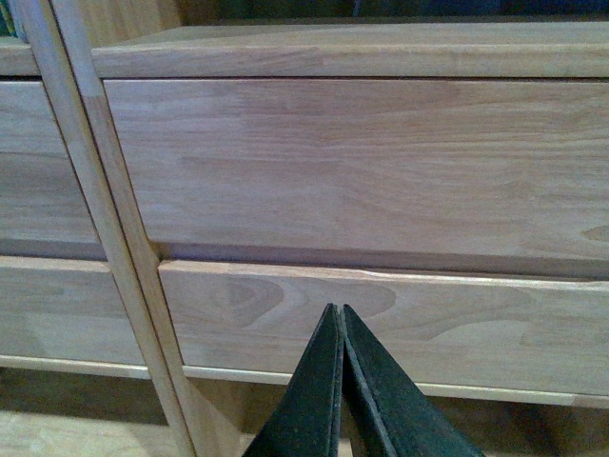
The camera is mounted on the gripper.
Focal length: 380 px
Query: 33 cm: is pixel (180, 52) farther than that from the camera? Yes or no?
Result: no
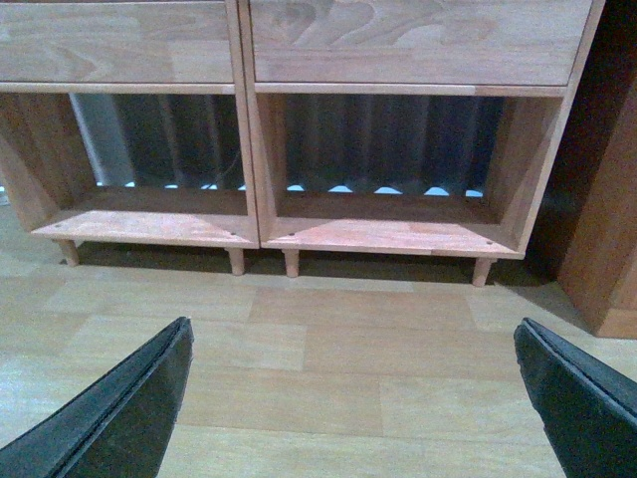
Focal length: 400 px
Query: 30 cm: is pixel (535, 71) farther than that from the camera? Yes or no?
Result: yes
